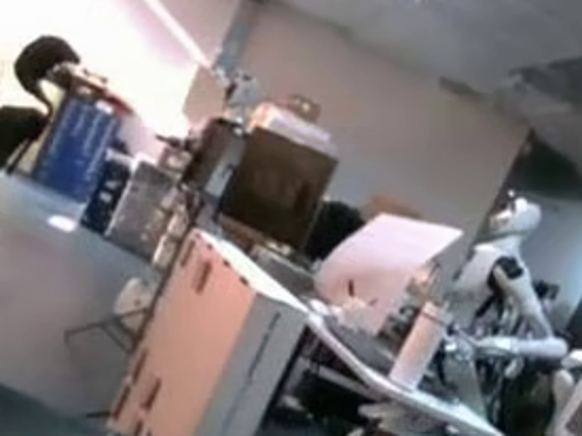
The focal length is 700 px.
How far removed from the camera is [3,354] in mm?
2650

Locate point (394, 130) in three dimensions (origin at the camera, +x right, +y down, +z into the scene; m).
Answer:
(1.079, -0.915, 7.650)

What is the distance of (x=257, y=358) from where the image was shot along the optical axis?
1.254 metres

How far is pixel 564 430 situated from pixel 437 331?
32.10 inches

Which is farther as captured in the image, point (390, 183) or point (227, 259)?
point (390, 183)

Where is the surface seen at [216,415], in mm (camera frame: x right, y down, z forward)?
(-137, 363, 1245)

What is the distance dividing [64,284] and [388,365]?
2874 mm

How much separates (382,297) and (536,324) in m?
0.769

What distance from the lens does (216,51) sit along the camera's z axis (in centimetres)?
761.1

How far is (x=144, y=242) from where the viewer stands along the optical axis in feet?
20.758

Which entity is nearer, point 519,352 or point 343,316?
point 343,316

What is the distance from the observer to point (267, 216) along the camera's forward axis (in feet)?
7.457

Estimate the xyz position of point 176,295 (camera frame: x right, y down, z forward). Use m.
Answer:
(-0.289, 0.194, 1.722)

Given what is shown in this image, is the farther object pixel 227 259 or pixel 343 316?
pixel 343 316

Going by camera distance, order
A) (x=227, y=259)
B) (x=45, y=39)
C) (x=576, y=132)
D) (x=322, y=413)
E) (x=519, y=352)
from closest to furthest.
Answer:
(x=227, y=259) → (x=45, y=39) → (x=519, y=352) → (x=322, y=413) → (x=576, y=132)

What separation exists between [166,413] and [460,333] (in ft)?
5.655

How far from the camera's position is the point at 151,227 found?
20.713ft

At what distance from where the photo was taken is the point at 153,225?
6.323 metres

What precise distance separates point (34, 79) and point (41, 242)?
323.5cm

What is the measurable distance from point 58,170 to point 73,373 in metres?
5.080

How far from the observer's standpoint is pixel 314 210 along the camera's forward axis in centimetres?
223.7

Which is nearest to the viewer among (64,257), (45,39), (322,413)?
(45,39)

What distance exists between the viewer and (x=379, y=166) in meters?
7.672
